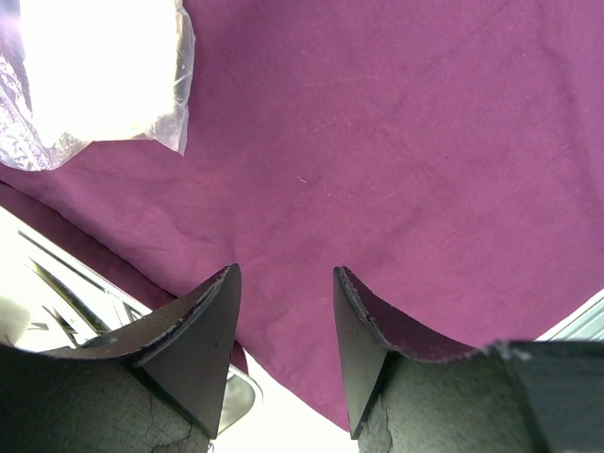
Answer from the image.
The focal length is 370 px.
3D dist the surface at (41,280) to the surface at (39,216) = 6 centimetres
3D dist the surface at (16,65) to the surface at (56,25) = 3 centimetres
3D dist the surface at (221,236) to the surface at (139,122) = 9 centimetres
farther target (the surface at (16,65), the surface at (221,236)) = The surface at (221,236)
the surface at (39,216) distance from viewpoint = 20 centimetres
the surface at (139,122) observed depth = 19 centimetres
